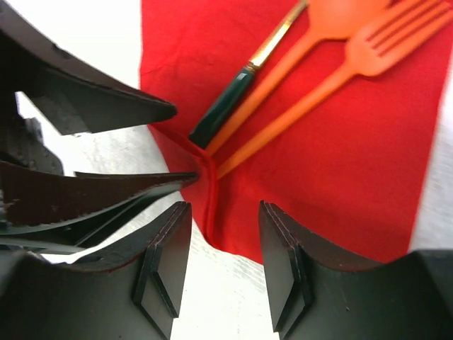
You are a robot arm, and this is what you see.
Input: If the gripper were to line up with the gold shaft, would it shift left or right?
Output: Right.
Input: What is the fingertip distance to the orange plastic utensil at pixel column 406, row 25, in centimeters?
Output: Roughly 12.5 cm.
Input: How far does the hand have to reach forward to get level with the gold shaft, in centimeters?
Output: Roughly 8.0 cm.
